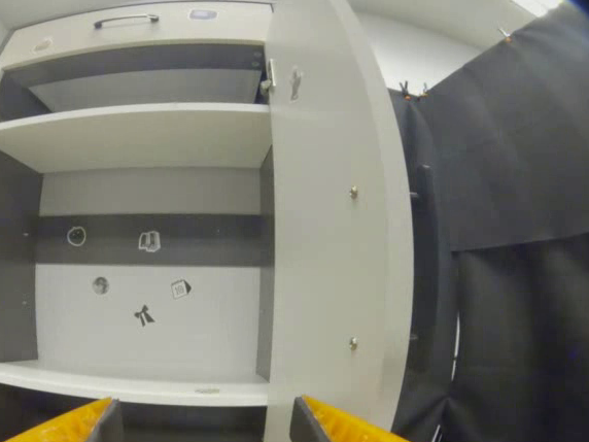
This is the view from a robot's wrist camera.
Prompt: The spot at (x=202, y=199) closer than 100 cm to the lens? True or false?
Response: true

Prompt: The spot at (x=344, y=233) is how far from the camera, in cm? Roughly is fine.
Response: The spot at (x=344, y=233) sits about 21 cm away.

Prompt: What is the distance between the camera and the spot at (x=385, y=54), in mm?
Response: It's roughly 1302 mm from the lens.

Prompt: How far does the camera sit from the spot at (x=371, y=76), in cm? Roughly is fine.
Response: 18 cm or so.

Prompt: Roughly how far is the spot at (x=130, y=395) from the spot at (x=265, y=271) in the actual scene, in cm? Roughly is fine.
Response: Estimated: 34 cm.

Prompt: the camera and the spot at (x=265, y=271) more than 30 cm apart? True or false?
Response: true

